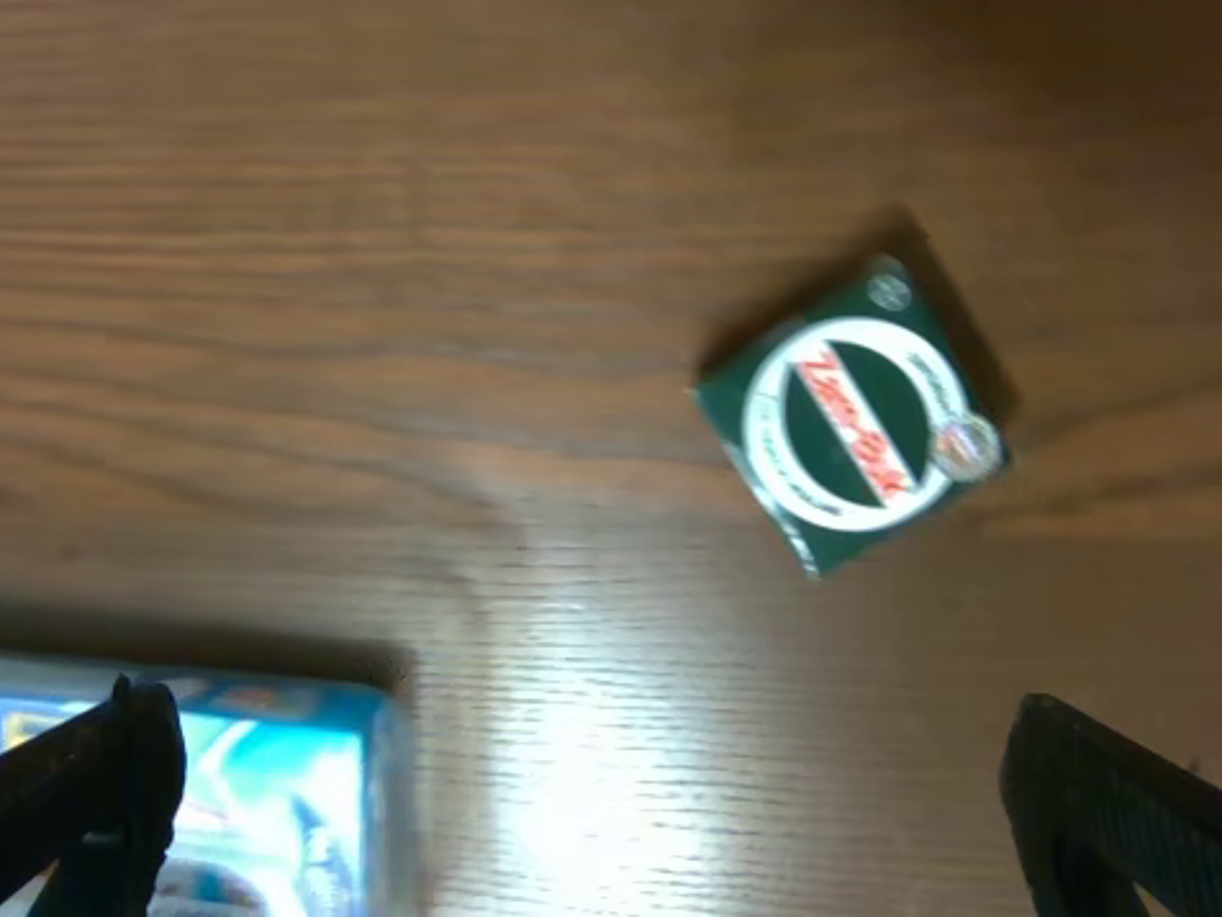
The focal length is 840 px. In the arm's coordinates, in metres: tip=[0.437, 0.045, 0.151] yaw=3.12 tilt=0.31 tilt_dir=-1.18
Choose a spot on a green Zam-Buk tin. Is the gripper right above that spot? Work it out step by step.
Green Zam-Buk tin: at (840, 404)
Going straight down, the gripper lands at: (661, 488)
Error right in the picture ≈ 0.047 m
Error up in the picture ≈ 0.029 m
Picture right, in the arm's axes = (cos(yaw), sin(yaw)) = (cos(3.12), sin(3.12)) = (-1.000, 0.022)
Picture up, in the arm's axes = (-sin(yaw), cos(yaw)) = (-0.022, -1.000)
Move = error right × picture right + error up × picture up = 0.047 × (-1.000, 0.022) + 0.029 × (-0.022, -1.000) = (-0.048, -0.028) m
Target = tip + move = (0.437, 0.045) + (-0.048, -0.028) = (0.389, 0.017) m
Distance to move = √((-0.048)² + (-0.028)²) = 0.056 m
Lined up (within 0.02 m)? 0.056 ≥ 0.02, so no
